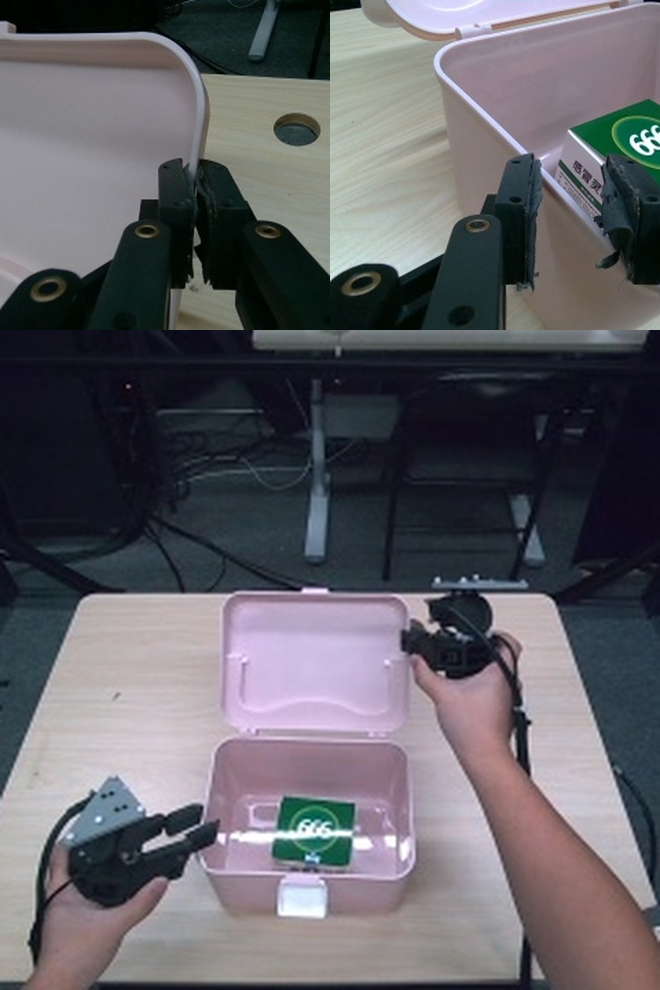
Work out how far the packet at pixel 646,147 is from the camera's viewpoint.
179 millimeters
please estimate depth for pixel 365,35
426 millimeters
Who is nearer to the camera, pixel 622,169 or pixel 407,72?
pixel 622,169
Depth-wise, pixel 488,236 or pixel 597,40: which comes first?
pixel 488,236
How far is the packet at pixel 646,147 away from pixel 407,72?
293 millimeters
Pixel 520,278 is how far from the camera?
79 millimeters
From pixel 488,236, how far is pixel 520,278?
20 millimeters
